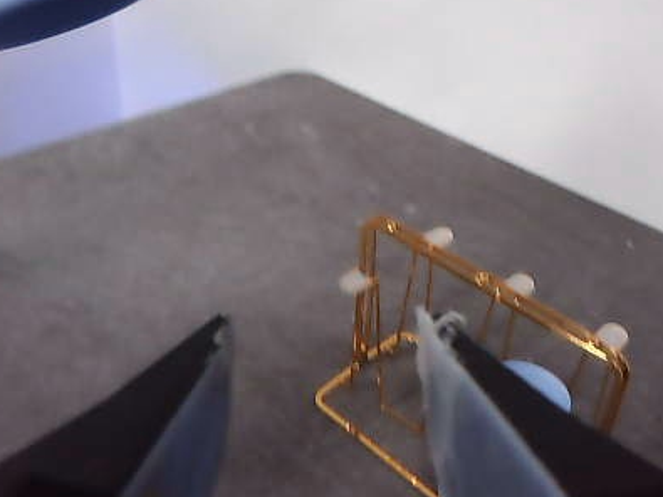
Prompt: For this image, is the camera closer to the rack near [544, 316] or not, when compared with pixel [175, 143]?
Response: Yes

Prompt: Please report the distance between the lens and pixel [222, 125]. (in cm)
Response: The camera is 106.5 centimetres from pixel [222, 125].

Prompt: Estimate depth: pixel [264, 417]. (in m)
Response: I'd estimate 0.657 metres.

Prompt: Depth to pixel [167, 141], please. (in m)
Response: Looks like 1.022 metres.

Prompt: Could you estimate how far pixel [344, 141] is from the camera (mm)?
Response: Estimated at 1047 millimetres.

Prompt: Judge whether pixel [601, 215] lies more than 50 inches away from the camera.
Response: No

